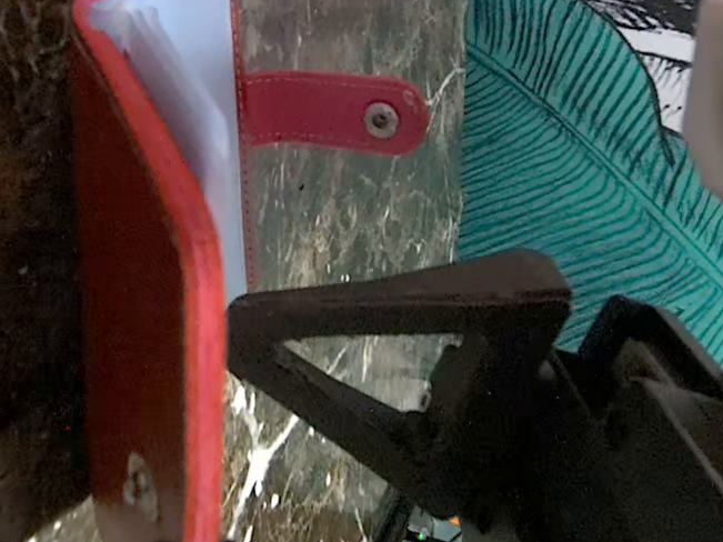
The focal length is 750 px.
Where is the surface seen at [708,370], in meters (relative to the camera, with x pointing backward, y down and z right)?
(-0.180, 0.017, 0.068)

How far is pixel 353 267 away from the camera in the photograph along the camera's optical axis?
1.162 ft

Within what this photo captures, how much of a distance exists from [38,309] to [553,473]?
120 millimetres

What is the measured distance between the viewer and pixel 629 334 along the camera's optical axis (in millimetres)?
197

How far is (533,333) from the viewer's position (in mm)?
183

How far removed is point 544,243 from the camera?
72.1 cm

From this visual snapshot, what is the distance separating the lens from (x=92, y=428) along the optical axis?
14.5 cm

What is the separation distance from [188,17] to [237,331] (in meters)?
0.07

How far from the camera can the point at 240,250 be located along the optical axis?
218 millimetres

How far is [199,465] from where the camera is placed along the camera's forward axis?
0.08 m

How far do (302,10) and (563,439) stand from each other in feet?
0.50

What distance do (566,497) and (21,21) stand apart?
0.485 ft

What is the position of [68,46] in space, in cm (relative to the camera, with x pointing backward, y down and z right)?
(-13.6, -4.2, -5.8)

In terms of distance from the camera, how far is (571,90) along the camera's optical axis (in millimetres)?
685

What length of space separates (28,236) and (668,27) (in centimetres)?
63.2

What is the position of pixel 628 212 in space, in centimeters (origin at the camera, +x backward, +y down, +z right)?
(-69.8, -5.3, 21.3)

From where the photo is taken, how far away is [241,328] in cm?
17.0
